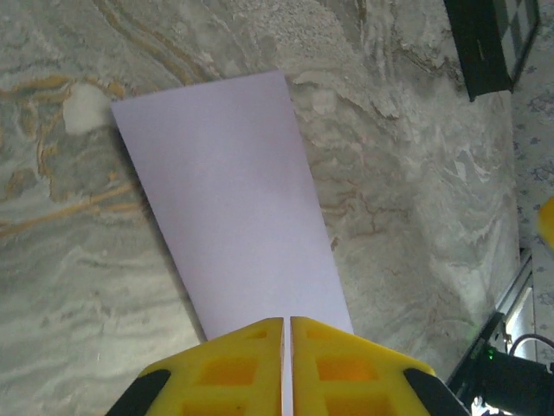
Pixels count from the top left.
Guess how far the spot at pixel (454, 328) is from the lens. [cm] approximately 36.3 centimeters
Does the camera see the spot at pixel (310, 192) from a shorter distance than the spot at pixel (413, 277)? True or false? true
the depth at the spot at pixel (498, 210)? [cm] approximately 46.7 centimeters
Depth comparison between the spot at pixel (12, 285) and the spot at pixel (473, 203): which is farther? the spot at pixel (473, 203)
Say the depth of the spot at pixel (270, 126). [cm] approximately 18.1 centimeters
